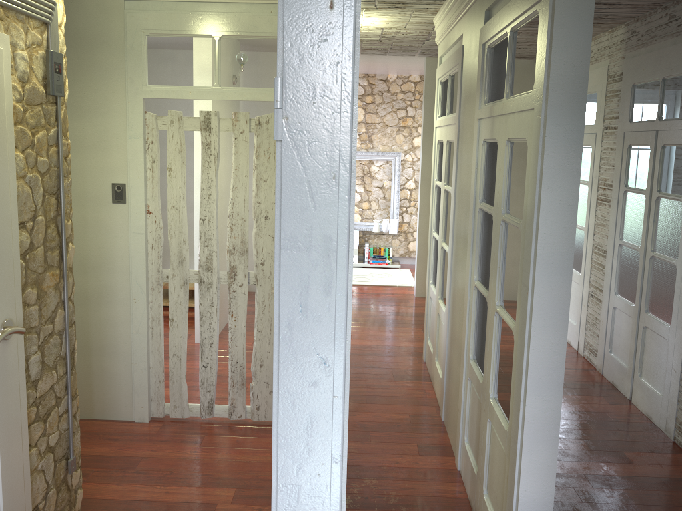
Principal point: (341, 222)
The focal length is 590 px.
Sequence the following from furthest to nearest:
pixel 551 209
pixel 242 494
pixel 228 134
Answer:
pixel 228 134 → pixel 242 494 → pixel 551 209

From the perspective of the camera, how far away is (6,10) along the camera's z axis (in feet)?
7.04

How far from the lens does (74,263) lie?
12.8ft

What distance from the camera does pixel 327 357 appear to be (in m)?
1.00

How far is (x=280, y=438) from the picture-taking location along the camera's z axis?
1.02m

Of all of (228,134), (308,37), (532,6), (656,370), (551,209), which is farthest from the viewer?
(228,134)

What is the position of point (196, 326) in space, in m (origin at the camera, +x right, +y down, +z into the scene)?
(-1.37, 0.99, 5.60)

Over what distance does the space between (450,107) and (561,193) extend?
8.03ft

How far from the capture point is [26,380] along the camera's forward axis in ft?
7.69

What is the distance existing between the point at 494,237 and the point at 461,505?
4.96 feet

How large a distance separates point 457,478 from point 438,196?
7.62 feet

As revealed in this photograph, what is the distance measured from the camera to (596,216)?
535 cm

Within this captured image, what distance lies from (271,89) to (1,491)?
2538 millimetres

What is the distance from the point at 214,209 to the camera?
388cm

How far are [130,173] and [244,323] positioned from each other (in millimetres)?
1237

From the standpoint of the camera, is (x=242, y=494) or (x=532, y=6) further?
(x=242, y=494)

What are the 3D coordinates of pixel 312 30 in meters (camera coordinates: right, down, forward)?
(-0.05, -0.30, 0.93)

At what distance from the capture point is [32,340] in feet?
7.82

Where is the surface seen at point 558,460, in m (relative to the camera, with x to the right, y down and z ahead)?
(1.36, 1.49, 3.69)

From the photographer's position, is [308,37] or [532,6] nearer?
[308,37]

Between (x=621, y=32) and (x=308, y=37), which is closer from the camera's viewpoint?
(x=308, y=37)

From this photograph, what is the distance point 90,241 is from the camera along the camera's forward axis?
12.8ft

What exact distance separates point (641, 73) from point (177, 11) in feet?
11.4
